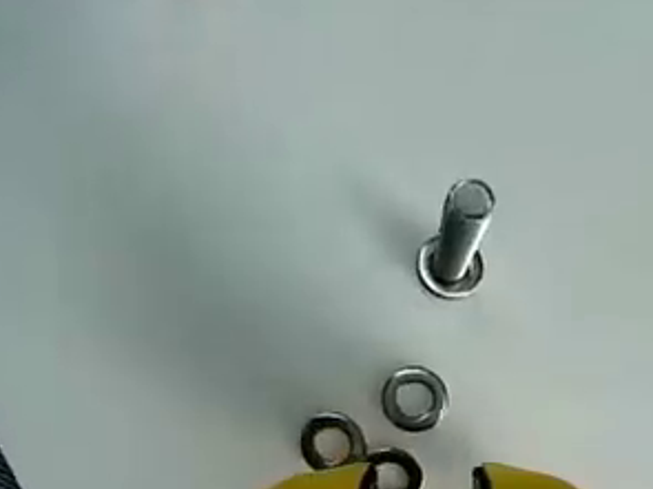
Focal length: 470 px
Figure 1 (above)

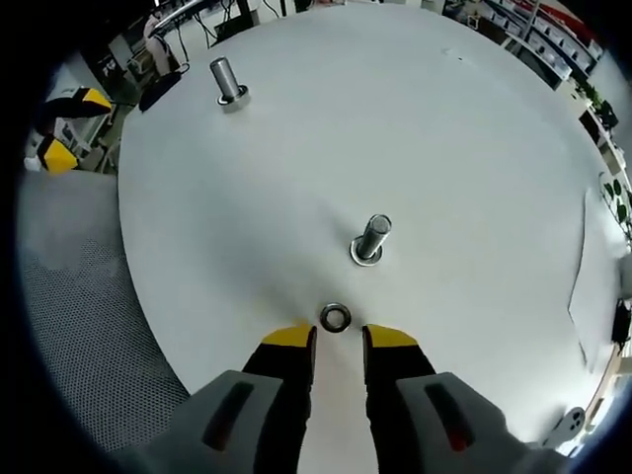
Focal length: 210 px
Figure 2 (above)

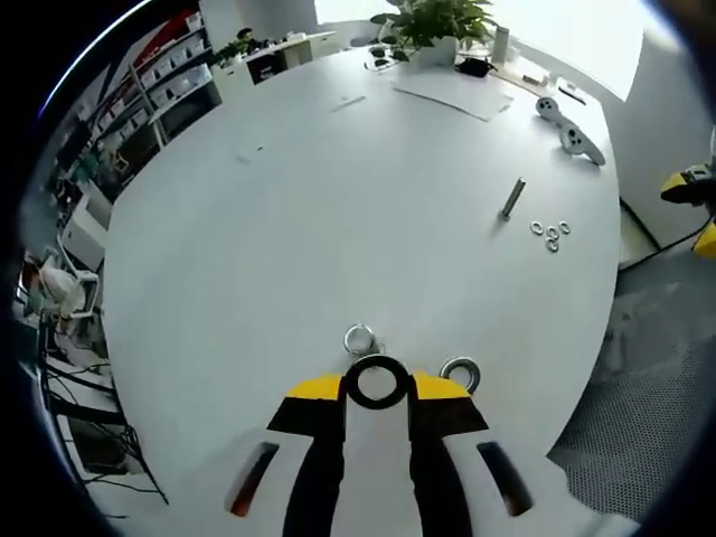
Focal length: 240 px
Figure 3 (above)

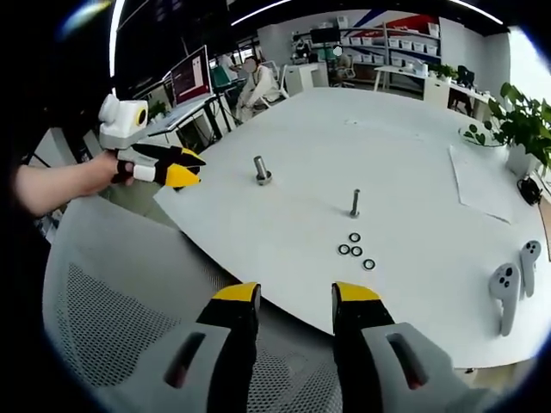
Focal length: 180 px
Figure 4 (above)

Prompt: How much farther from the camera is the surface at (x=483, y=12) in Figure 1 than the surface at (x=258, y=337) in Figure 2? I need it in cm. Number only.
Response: 4.3

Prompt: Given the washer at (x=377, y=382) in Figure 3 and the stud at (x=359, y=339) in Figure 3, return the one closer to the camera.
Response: stud

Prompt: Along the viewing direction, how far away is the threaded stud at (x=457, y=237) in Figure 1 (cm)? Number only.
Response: 10.0

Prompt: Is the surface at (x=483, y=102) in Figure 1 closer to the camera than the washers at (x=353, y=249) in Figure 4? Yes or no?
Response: yes

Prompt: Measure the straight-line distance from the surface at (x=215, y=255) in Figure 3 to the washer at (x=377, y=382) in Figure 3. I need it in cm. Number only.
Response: 24.9

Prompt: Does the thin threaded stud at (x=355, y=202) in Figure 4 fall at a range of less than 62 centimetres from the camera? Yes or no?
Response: yes

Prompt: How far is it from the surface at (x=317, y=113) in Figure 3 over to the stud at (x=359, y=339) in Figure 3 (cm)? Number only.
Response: 46.3

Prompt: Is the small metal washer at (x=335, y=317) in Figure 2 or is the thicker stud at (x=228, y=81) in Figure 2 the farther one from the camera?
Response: thicker stud

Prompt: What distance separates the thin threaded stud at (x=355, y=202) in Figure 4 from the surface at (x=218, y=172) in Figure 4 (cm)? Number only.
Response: 39.5

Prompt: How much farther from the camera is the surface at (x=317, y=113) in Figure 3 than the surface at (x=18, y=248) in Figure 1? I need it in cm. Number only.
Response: 22.4

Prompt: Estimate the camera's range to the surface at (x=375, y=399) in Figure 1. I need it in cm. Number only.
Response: 13.3

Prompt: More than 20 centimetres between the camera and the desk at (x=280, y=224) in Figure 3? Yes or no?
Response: yes

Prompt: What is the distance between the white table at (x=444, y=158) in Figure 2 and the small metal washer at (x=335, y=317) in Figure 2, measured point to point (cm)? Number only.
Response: 15.8

